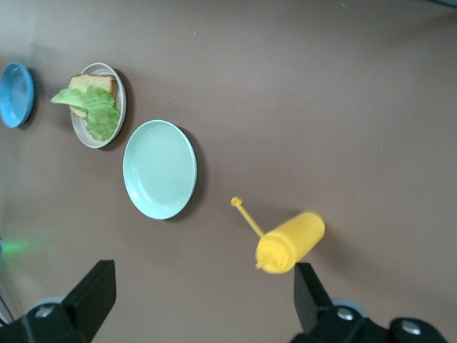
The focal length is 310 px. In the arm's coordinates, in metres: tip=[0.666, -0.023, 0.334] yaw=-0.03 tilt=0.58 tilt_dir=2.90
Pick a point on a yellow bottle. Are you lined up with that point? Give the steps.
Yellow bottle: at (284, 245)
Going straight down, the gripper lands at: (341, 196)
Offset right in the image ≈ -0.030 m
Offset up in the image ≈ -0.038 m
Image right, in the arm's axes = (cos(yaw), sin(yaw)) = (cos(-0.03), sin(-0.03)) = (1.000, -0.030)
Image up, in the arm's axes = (-sin(yaw), cos(yaw)) = (0.030, 1.000)
Move = offset right × image right + offset up × image up = -0.030 × (1.000, -0.030) + (-0.038) × (0.030, 1.000) = (-0.031, -0.037) m
New position = tip + move = (0.666, -0.023) + (-0.031, -0.037) = (0.635, -0.060) m
Distance to move = √((-0.031)² + (-0.037)²) = 0.048 m
Lined up (within 0.02 m)? 0.048 ≥ 0.02, so no
